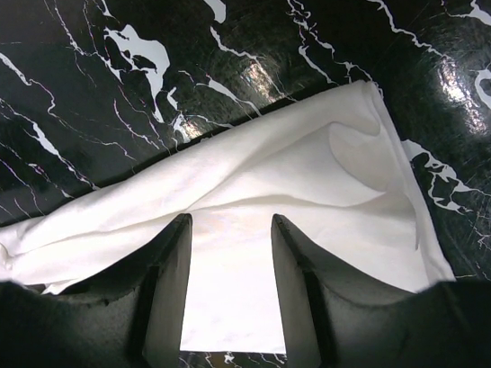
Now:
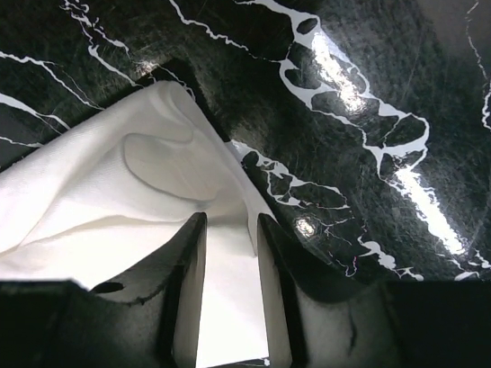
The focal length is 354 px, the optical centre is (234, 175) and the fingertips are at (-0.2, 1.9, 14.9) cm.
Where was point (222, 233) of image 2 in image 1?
[387, 223]
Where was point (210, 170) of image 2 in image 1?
[385, 164]
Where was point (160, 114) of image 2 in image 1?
[356, 109]
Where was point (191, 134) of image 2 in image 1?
[378, 129]
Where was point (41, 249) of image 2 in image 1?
[209, 216]
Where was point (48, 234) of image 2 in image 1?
[216, 203]
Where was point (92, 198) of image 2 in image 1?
[270, 176]
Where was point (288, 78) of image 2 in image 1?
[482, 87]
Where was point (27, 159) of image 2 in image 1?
[219, 136]
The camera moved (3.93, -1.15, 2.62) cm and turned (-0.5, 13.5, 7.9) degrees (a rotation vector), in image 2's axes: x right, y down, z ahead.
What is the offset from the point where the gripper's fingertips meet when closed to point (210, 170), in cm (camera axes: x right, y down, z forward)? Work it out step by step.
In image 1: (385, 164)
Lens distortion: small
With the camera's turn undone = (385, 164) rotated by (0.5, -13.5, -7.9) degrees = (291, 148)
Disparity in x = 291 - 210 = 81 px
Pixels from centre = 291 - 234 = 57 px
Depth = (focal length * move right - pixels from centre * move ahead) / disparity = (354 * 3.93 - 57 * 2.62) / 81 = (1391.22 - 149.34) / 81 = 1241.88 / 81 = 15.3 cm
Right of the camera = (x - centre x) * depth / focal length = (210 - 234) * 15.3 / 354 = -1.0 cm
Down from the camera = (y - centre y) * depth / focal length = (170 - 175) * 15.3 / 354 = -0.2 cm
Offset = (right, down, depth) - fingertips = (-1.0, -0.2, 15.3) - (-0.2, 1.9, 14.9) = (-0.8, -2.1, 0.4) cm
If I closed now, would that point be between the fingertips? no
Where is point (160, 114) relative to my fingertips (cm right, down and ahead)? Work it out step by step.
In image 1: (356, 109)
Lens distortion: small
With the camera's turn undone = (356, 109) rotated by (0.5, -13.5, -7.9) degrees = (259, 99)
Disparity in x = 259 - 160 = 99 px
Pixels from centre = 259 - 234 = 25 px
Depth = (focal length * move right - pixels from centre * move ahead) / disparity = (354 * 3.93 - 25 * 2.62) / 99 = (1391.22 - 65.5) / 99 = 1325.72 / 99 = 13.4 cm
Right of the camera = (x - centre x) * depth / focal length = (160 - 234) * 13.4 / 354 = -2.8 cm
Down from the camera = (y - centre y) * depth / focal length = (114 - 175) * 13.4 / 354 = -2.3 cm
Offset = (right, down, depth) - fingertips = (-2.8, -2.3, 13.4) - (-0.2, 1.9, 14.9) = (-2.6, -4.2, -1.5) cm
If I closed now, would that point be between the fingertips? no
